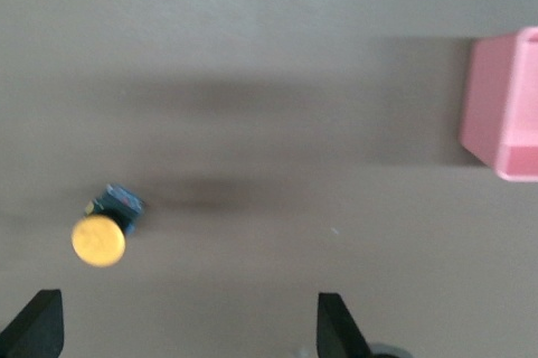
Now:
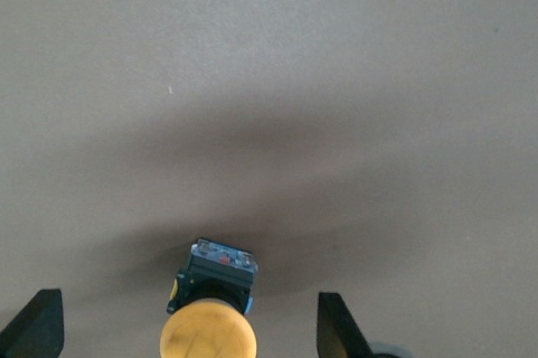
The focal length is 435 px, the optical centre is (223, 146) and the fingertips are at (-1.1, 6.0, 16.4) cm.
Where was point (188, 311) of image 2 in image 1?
[93, 220]
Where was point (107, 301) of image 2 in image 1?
[47, 204]
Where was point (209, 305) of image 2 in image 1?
[105, 220]
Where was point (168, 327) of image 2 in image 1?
[79, 224]
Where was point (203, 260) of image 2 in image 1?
[112, 197]
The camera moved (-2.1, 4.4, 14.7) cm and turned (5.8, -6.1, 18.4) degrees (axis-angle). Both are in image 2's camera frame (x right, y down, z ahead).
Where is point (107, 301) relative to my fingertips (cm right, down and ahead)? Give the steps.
Same point in image 1: (47, 204)
Lens distortion: small, but the parallax is too slight for a reliable depth
Estimated depth ≈ 25.4 cm
Right of the camera ≈ -6.8 cm
Down from the camera ≈ 9.2 cm
From the fingertips = (right, down, depth) − fingertips = (-6.8, 9.2, 25.4) − (-1.1, 6.0, 16.4) = (-5.7, 3.2, 9.0) cm
Between the fingers? no
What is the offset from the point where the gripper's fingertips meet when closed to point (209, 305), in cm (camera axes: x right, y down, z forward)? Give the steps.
Same point in image 1: (105, 220)
Lens distortion: small
Without the rotation = (105, 220) rotated by (-5.8, 6.1, -18.4) degrees = (187, 290)
Disparity in x = 187 − 209 = -22 px
Pixels from centre = 187 − 223 = -36 px
Depth = (focal length × move right − pixels from centre × move ahead) / disparity = (435 × (-2.1) − (-36) × 14.7) / (-22) = (-913.5 − (-529.2)) / (-22) = -384.3 / (-22) = 17.5 cm
Right of the camera = (x − centre x) × depth / focal length = (209 − 223) × 17.5 / 435 = -0.6 cm
Down from the camera = (y − centre y) × depth / focal length = (305 − 146) × 17.5 / 435 = 6.4 cm
From the fingertips = (right, down, depth) − fingertips = (-0.6, 6.4, 17.5) − (-1.1, 6.0, 16.4) = (0.5, 0.4, 1.1) cm
Between the fingers? maybe
